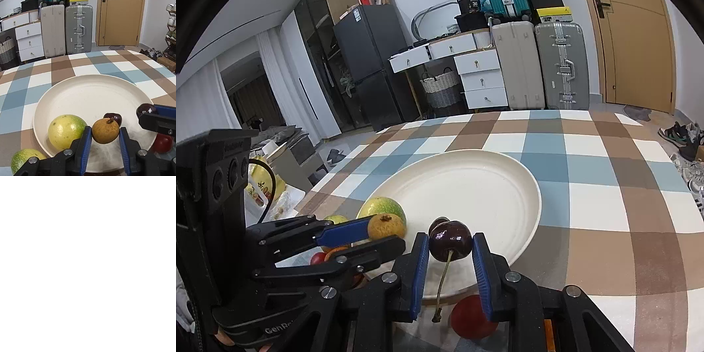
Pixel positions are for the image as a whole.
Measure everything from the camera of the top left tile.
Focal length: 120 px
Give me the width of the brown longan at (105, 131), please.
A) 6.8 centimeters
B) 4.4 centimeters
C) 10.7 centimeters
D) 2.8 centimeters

D

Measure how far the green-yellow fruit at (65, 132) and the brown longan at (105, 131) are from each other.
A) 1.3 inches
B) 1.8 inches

B

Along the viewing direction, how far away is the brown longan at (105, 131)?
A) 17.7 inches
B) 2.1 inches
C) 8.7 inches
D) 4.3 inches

D

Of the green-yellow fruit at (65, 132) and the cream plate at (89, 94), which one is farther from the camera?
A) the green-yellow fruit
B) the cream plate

B

